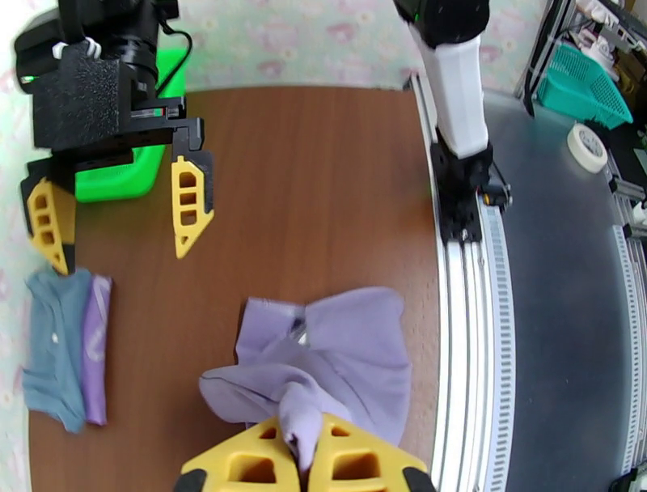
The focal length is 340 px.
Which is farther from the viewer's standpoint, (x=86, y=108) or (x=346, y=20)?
(x=346, y=20)

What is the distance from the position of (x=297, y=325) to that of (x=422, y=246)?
0.720ft

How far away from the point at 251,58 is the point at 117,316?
0.594m

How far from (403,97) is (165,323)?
0.605 meters

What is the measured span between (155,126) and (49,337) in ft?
1.468

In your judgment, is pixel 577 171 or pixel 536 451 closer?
pixel 536 451

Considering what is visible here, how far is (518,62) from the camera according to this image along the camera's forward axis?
0.550 metres

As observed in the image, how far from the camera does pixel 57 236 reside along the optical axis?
16.6cm

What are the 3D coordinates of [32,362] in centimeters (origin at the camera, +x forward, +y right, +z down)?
(40.6, -47.5, 18.4)

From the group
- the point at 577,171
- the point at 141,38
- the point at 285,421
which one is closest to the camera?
the point at 285,421

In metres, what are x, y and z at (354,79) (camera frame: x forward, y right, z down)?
(0.701, 0.106, -0.404)

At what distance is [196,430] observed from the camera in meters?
0.409

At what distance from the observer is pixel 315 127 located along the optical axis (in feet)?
1.948

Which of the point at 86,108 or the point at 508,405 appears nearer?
the point at 86,108

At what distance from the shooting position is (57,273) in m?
0.504

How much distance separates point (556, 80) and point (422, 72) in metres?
0.351

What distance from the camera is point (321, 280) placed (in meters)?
0.484

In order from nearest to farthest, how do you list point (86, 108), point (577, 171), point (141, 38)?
point (86, 108) < point (141, 38) < point (577, 171)

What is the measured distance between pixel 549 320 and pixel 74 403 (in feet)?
2.474

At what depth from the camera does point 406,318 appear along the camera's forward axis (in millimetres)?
456

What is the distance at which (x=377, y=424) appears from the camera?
397 mm

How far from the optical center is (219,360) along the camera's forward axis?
0.447 m

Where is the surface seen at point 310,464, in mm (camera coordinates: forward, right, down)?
(62, 1, 44)
